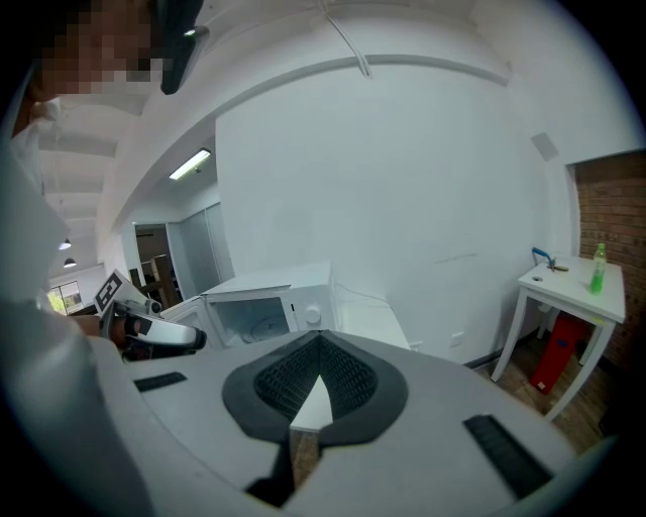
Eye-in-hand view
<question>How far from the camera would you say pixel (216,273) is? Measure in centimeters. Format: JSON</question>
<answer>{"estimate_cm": 352.6}</answer>
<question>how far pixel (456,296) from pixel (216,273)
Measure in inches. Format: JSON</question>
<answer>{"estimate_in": 176.9}</answer>
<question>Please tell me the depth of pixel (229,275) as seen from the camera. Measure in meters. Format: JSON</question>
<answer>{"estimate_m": 3.451}</answer>
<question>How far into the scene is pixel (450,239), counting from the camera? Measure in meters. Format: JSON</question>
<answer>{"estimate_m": 0.653}</answer>
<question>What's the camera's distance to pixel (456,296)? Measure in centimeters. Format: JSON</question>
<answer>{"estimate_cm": 68.8}</answer>
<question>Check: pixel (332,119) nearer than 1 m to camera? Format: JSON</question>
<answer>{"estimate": true}</answer>
